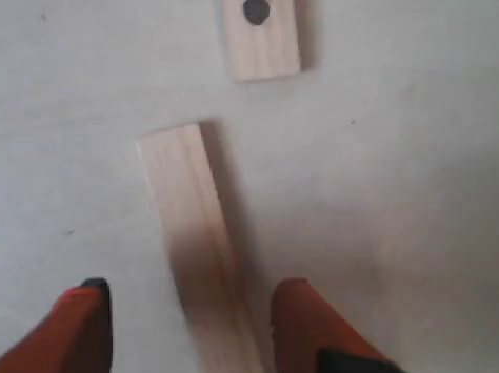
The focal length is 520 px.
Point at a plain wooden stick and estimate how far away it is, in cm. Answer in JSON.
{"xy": [198, 265], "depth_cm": 14.0}
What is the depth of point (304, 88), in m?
0.14
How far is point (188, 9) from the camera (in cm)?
13.9
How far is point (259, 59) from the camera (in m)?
0.13
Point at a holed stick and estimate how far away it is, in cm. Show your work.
Position in the image: (258, 13)
Edges: (222, 17), (295, 8)
Apparent size = sqrt((295 - 222)^2 + (17 - 8)^2) = 74 px
Actual size ≈ 1.8 cm
Distance from the camera = focal length * actual size / apparent size = 520 * 1.8 / 74 = 12.6 cm
